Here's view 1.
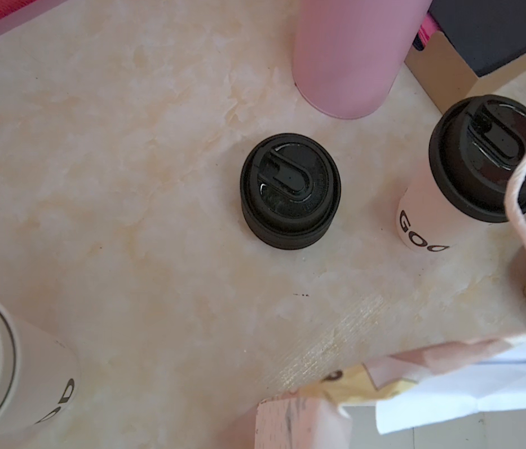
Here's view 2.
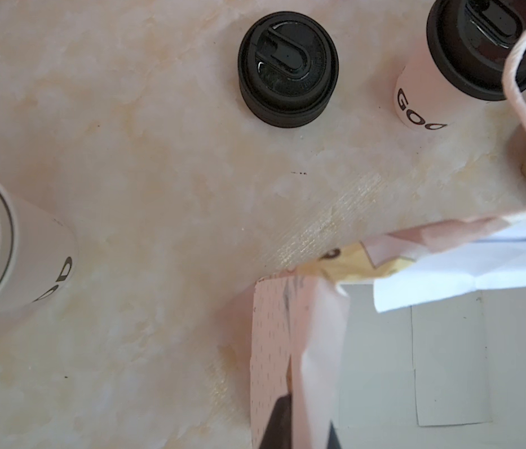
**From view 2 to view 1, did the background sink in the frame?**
yes

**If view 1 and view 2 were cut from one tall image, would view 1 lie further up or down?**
up

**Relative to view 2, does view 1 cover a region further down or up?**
up

